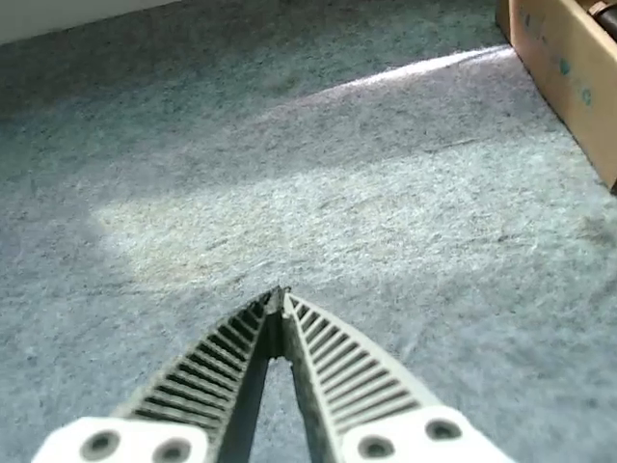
camera to pixel [490, 393] distance pls
[1] 165 mm [2] 381 mm [3] 250 mm [4] 108 mm
1
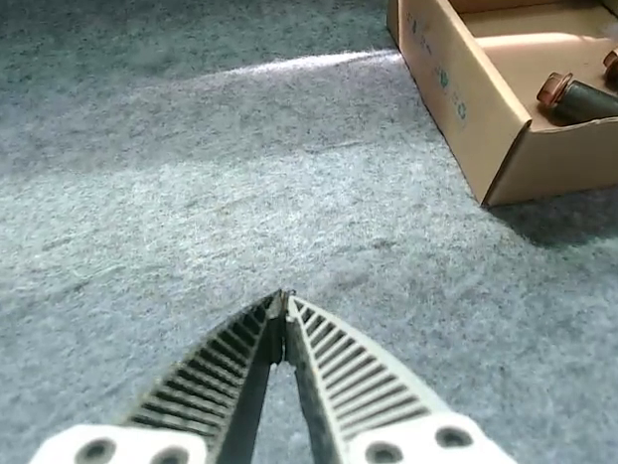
camera to pixel [43, 310] distance pls
[1] 271 mm [2] 182 mm
2
